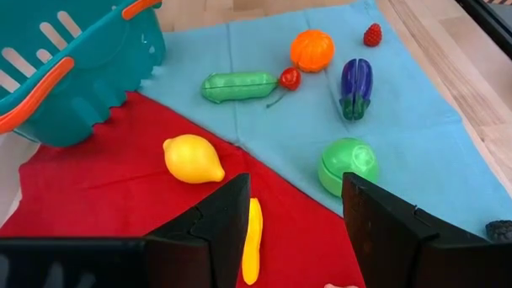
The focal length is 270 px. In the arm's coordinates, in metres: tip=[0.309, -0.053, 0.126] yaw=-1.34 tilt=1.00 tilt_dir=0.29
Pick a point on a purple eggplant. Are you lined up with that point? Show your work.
Purple eggplant: at (355, 77)
Spot straight below the gripper: (299, 261)
Offset right in the picture ≈ 0.068 m
Offset up in the picture ≈ 0.170 m
Picture right, in the arm's axes = (cos(yaw), sin(yaw)) = (cos(-1.34), sin(-1.34)) = (0.229, -0.973)
Picture up, in the arm's axes = (-sin(yaw), cos(yaw)) = (0.973, 0.229)
Move = offset right * picture right + offset up * picture up = 0.068 * (0.229, -0.973) + 0.170 * (0.973, 0.229) = (0.181, -0.027) m
New position = tip + move = (0.309, -0.053) + (0.181, -0.027) = (0.490, -0.080) m
Length of the move = sqrt(0.181^2 + (-0.027)^2) = 0.183 m
Lined up (within 0.02 m)? 0.183 >= 0.02, so no
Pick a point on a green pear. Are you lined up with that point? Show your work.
Green pear: at (349, 163)
Spot straight below the gripper: (299, 261)
Offset right in the picture ≈ 0.042 m
Offset up in the picture ≈ 0.062 m
Picture right, in the arm's axes = (cos(yaw), sin(yaw)) = (cos(-1.34), sin(-1.34)) = (0.229, -0.973)
Picture up, in the arm's axes = (-sin(yaw), cos(yaw)) = (0.973, 0.229)
Move = offset right * picture right + offset up * picture up = 0.042 * (0.229, -0.973) + 0.062 * (0.973, 0.229) = (0.070, -0.027) m
New position = tip + move = (0.309, -0.053) + (0.070, -0.027) = (0.379, -0.080) m
Length of the move = sqrt(0.070^2 + (-0.027)^2) = 0.075 m
Lined up (within 0.02 m)? 0.075 >= 0.02, so no
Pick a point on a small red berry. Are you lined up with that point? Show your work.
Small red berry: at (373, 35)
Spot straight below the gripper: (299, 261)
Offset right in the picture ≈ 0.106 m
Offset up in the picture ≈ 0.255 m
Picture right, in the arm's axes = (cos(yaw), sin(yaw)) = (cos(-1.34), sin(-1.34)) = (0.229, -0.973)
Picture up, in the arm's axes = (-sin(yaw), cos(yaw)) = (0.973, 0.229)
Move = offset right * picture right + offset up * picture up = 0.106 * (0.229, -0.973) + 0.255 * (0.973, 0.229) = (0.272, -0.045) m
New position = tip + move = (0.309, -0.053) + (0.272, -0.045) = (0.581, -0.098) m
Length of the move = sqrt(0.272^2 + (-0.045)^2) = 0.276 m
Lined up (within 0.02 m)? 0.276 >= 0.02, so no
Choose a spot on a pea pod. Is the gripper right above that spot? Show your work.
Pea pod: at (238, 87)
Spot straight below the gripper: (299, 261)
Offset right in the picture ≈ -0.056 m
Offset up in the picture ≈ 0.174 m
Picture right, in the arm's axes = (cos(yaw), sin(yaw)) = (cos(-1.34), sin(-1.34)) = (0.229, -0.973)
Picture up, in the arm's axes = (-sin(yaw), cos(yaw)) = (0.973, 0.229)
Move = offset right * picture right + offset up * picture up = -0.056 * (0.229, -0.973) + 0.174 * (0.973, 0.229) = (0.156, 0.094) m
New position = tip + move = (0.309, -0.053) + (0.156, 0.094) = (0.465, 0.041) m
Length of the move = sqrt(0.156^2 + 0.094^2) = 0.182 m
Lined up (within 0.02 m)? 0.182 >= 0.02, so no
